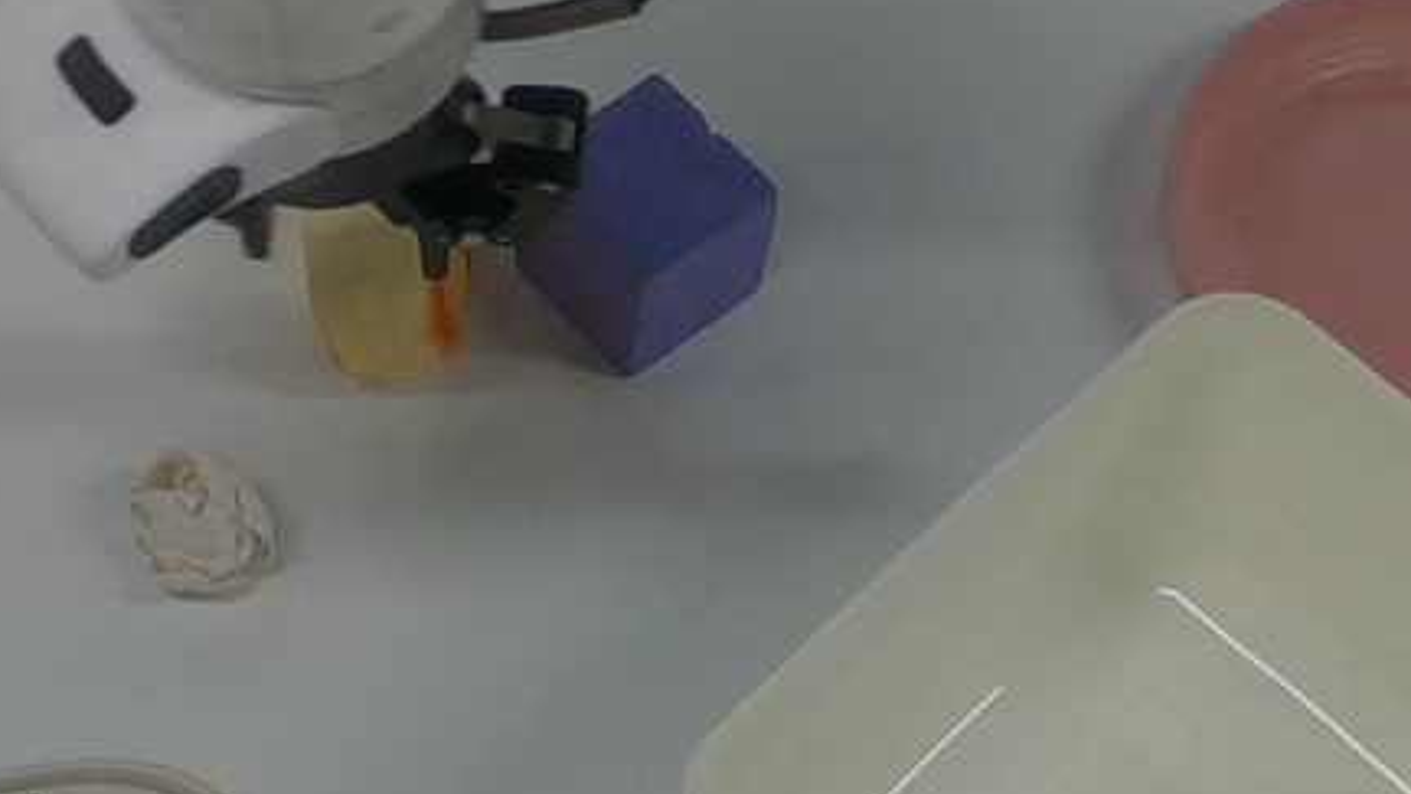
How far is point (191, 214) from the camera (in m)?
0.678
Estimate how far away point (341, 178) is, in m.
0.724
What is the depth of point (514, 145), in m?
0.778
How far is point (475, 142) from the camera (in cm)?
76.9
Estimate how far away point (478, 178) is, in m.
0.826
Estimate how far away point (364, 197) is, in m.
0.741
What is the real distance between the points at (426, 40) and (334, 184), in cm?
8.8
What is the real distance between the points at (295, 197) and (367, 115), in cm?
7.1
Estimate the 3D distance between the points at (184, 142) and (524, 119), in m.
0.144
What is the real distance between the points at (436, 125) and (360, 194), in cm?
2.8
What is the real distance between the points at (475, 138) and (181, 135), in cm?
12.9
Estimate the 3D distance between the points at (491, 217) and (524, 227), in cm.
1.1
